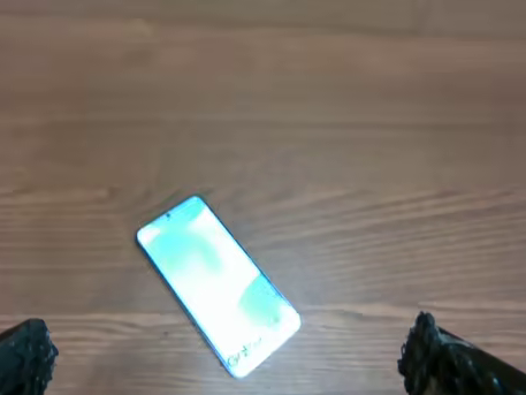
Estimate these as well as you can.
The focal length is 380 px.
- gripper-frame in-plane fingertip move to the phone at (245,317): 0.010 metres to the right, 0.156 metres down
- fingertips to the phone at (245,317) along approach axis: 0.179 metres
